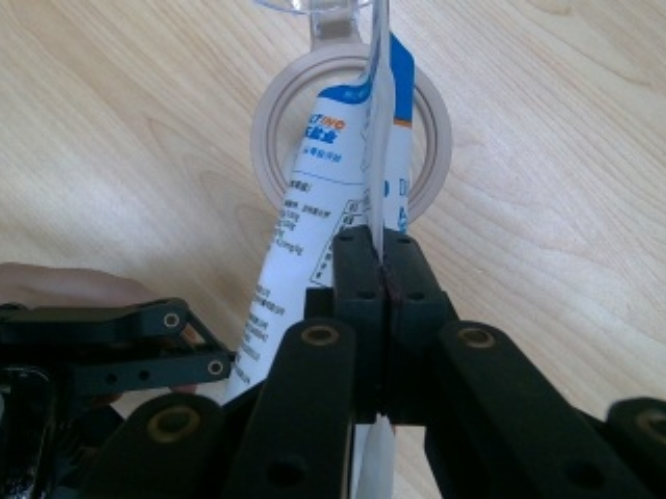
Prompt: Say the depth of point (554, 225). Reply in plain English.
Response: Around 0.269 m.

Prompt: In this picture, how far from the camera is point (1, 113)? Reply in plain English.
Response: About 0.273 m.

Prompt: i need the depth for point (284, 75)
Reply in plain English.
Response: 0.178 m or so.

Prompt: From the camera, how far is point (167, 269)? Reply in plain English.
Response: Looks like 0.270 m.

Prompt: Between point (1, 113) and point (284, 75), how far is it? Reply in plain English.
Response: That's roughly 0.206 m.

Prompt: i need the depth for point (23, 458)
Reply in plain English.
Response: Roughly 0.133 m from the viewpoint.

